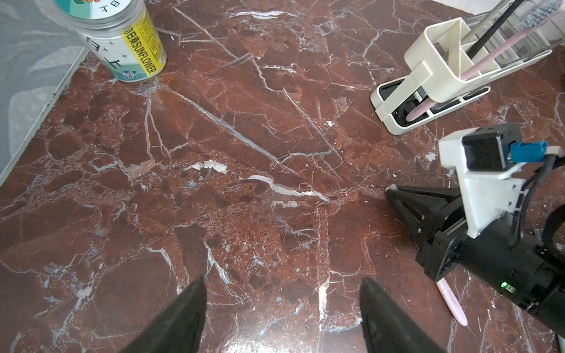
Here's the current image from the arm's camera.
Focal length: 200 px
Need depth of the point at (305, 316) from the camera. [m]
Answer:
0.237 metres.
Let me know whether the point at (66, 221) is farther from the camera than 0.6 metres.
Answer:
No.
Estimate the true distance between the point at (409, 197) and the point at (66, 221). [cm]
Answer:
40.9 centimetres.
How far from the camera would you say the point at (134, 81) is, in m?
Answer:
0.283 metres.
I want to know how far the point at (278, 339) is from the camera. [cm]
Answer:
22.6 centimetres.
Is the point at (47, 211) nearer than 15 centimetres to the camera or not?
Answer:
No.
